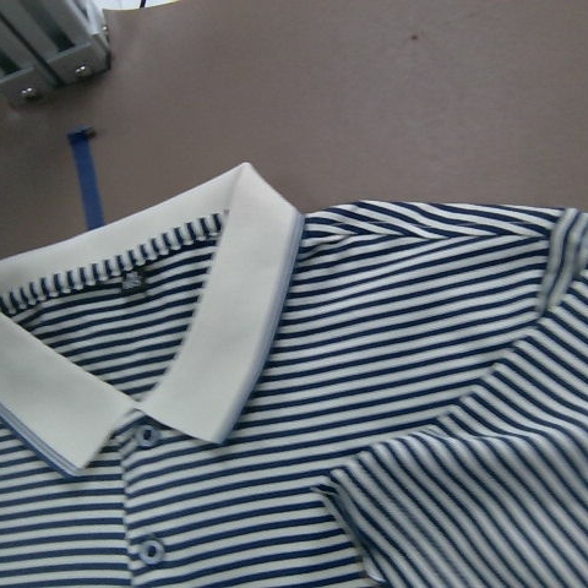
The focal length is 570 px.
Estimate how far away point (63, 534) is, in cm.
26.3
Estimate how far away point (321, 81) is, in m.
0.30
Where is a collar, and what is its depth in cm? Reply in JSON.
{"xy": [63, 409], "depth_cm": 27.2}
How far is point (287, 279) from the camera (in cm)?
25.9
